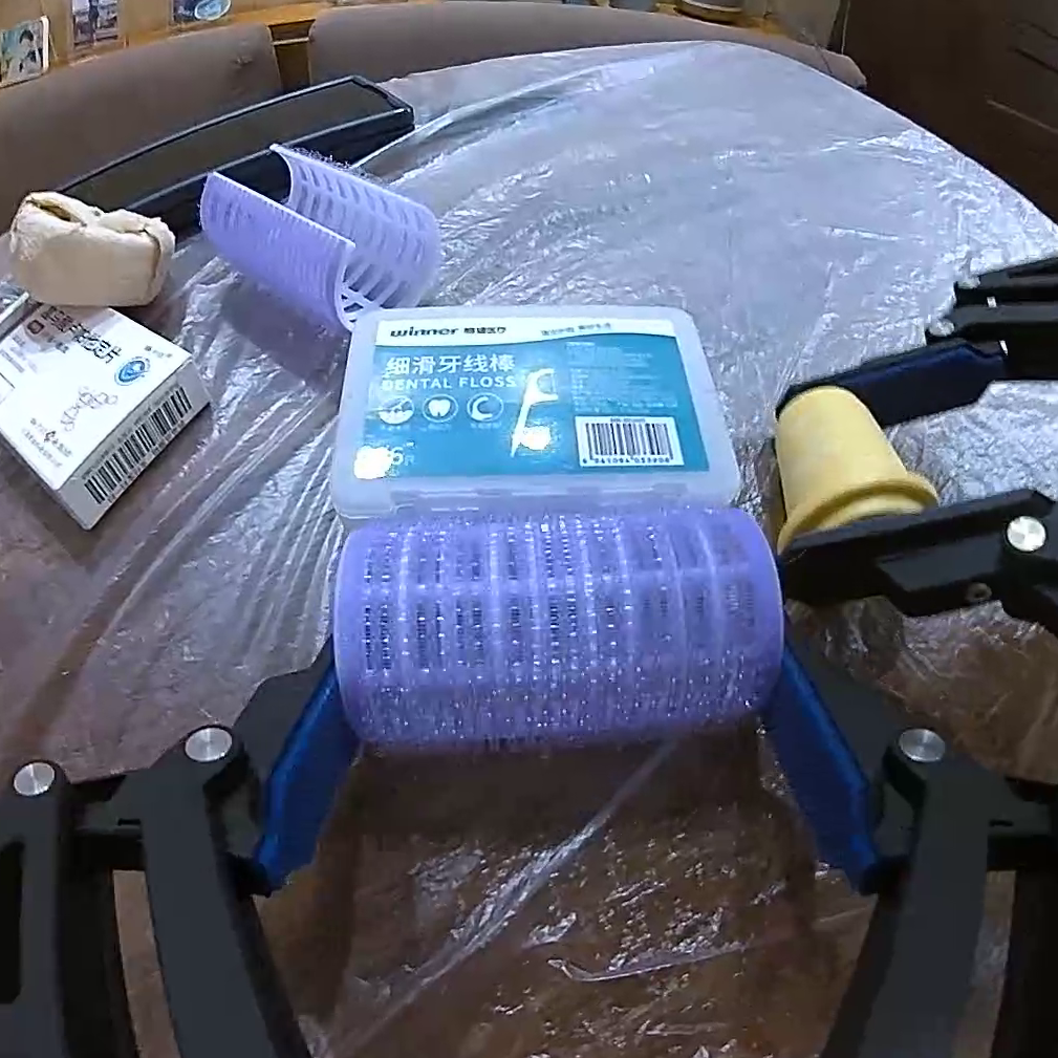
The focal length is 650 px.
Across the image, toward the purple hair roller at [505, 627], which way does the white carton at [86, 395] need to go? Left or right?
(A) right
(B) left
(A) right
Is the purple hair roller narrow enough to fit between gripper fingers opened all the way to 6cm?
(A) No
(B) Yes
(B) Yes
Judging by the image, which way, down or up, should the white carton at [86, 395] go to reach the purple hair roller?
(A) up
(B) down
(B) down
